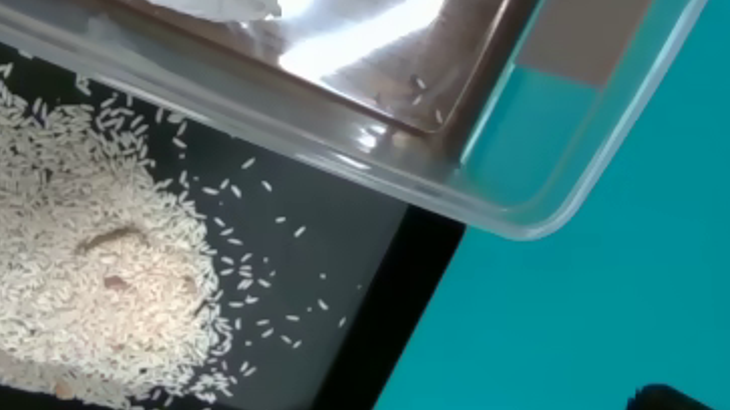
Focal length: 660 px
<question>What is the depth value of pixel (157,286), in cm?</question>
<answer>29.3 centimeters</answer>
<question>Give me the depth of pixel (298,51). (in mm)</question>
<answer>282 millimeters</answer>
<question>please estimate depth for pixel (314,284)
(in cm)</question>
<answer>31.9 centimeters</answer>
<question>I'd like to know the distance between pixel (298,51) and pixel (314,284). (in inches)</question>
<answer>4.4 inches</answer>
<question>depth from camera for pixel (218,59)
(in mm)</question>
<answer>271 millimeters</answer>
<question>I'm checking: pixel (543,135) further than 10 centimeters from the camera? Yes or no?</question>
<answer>yes</answer>
